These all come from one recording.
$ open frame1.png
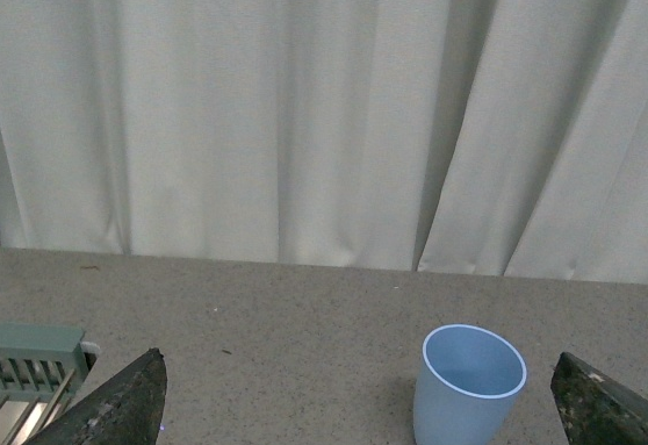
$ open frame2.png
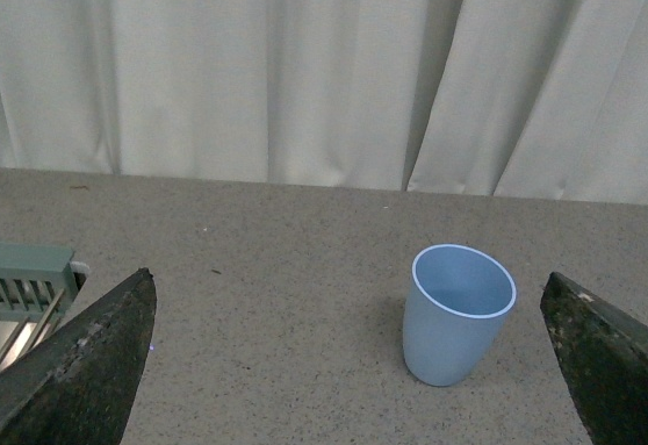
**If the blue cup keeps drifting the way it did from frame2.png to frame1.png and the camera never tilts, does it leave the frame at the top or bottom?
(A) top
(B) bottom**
B

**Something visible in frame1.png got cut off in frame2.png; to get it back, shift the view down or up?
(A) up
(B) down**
A

